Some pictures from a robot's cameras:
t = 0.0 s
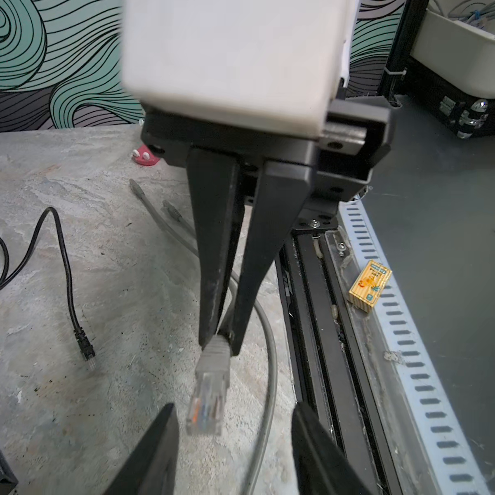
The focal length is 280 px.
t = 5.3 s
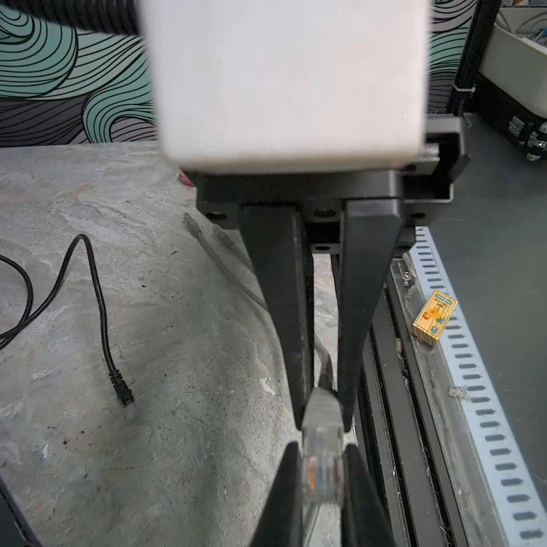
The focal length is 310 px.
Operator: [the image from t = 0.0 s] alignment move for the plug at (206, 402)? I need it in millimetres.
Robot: Left: 9 mm, up: 3 mm.
